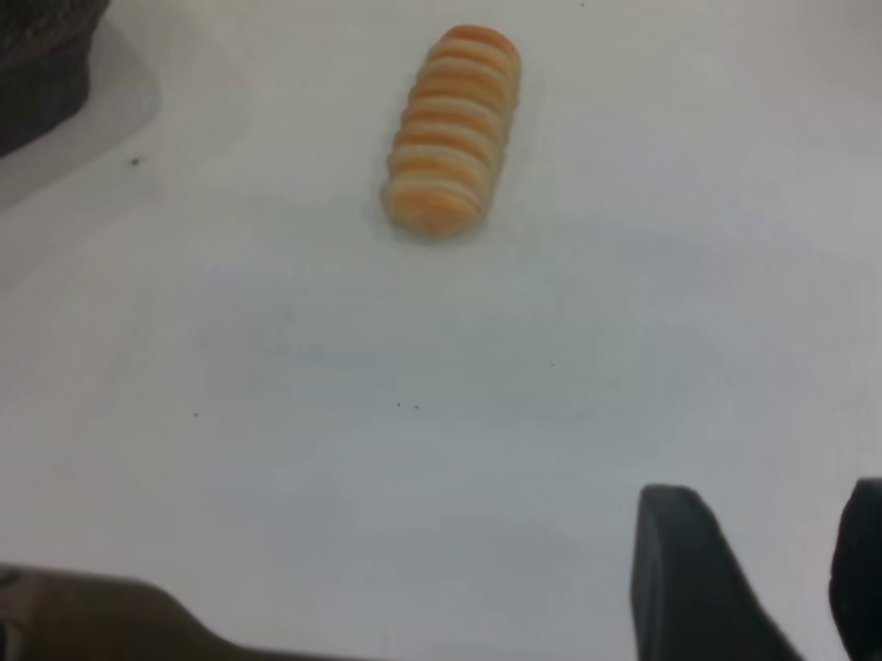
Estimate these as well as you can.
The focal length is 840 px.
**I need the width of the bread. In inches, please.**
Probably around 2.5 in.

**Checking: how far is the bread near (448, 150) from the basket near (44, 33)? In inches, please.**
About 8.8 in, straight-line.

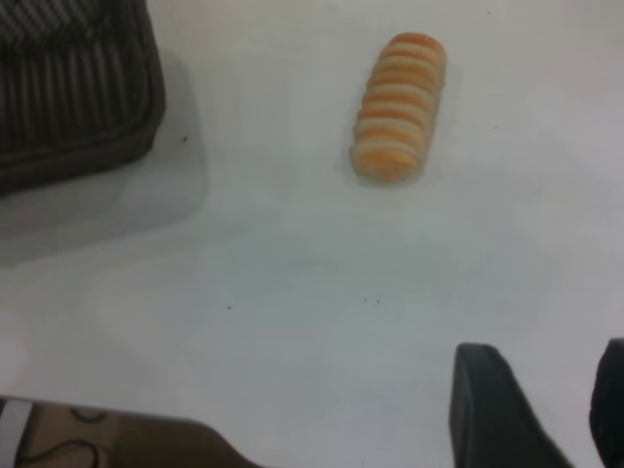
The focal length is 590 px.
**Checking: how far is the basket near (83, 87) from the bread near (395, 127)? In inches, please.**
About 11.1 in, straight-line.

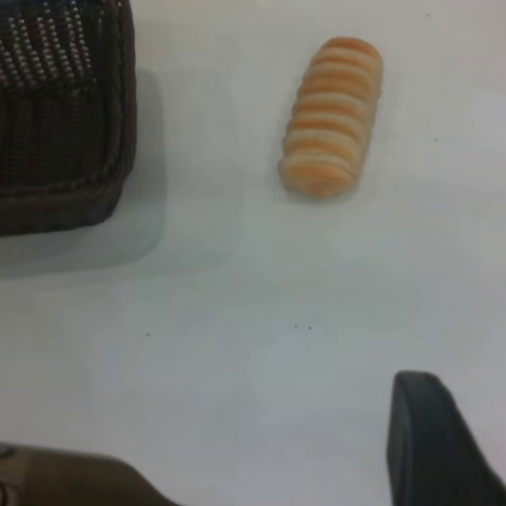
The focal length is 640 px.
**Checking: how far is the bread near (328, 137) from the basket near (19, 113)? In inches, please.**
About 10.1 in, straight-line.

